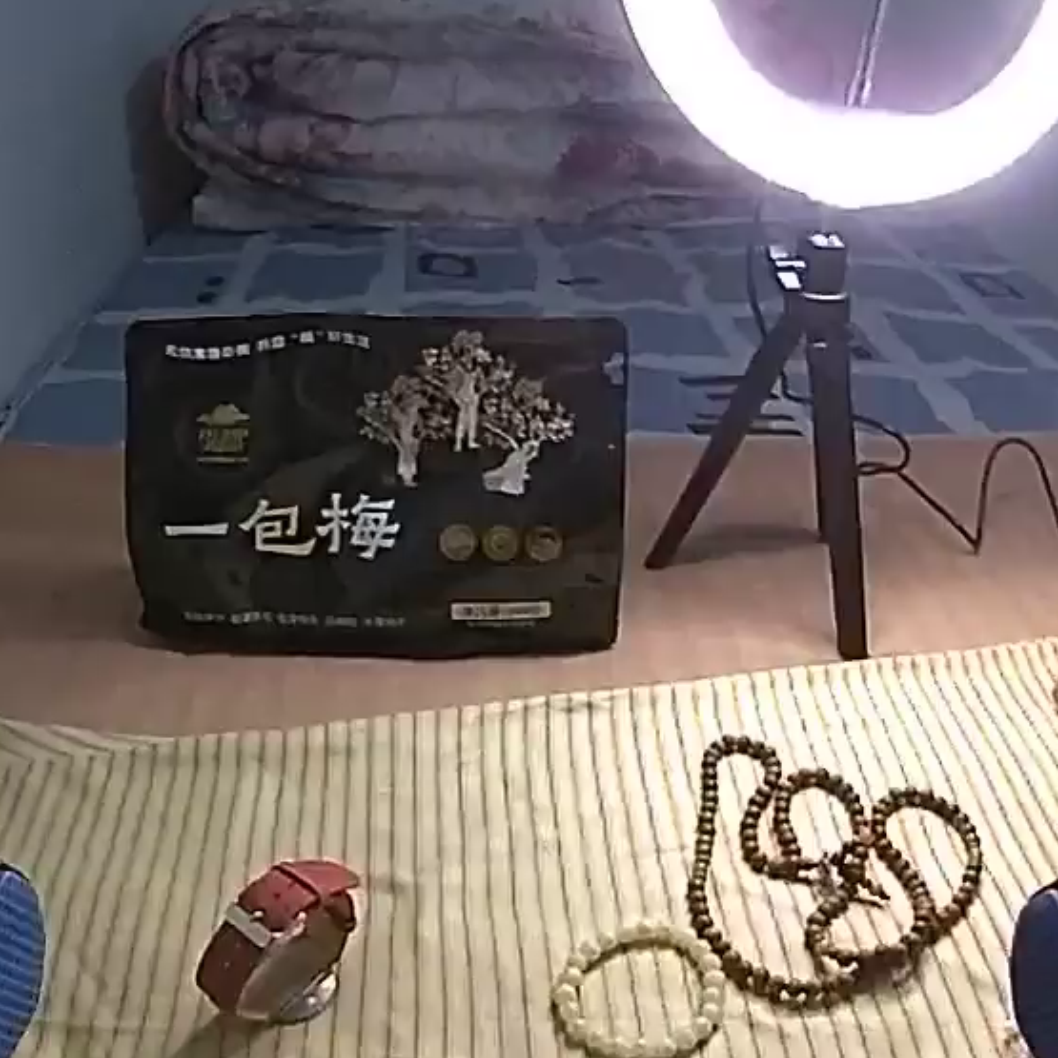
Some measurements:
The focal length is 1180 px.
Claim one says the black printed bag near (334, 487) is the smaller object; claim two says the red-strap watch is the smaller object. Which is wrong, claim two or claim one?
Answer: claim one
If you had to point to where the red-strap watch isn't, would you point right or left of centre?
Answer: right
If this photo were flipped top-to-bottom, on which side of centre would the black printed bag near (334, 487) be: left or right?
Answer: left
Would turning the camera to the left make the black printed bag near (334, 487) drift toward the edge of the frame?
Answer: no
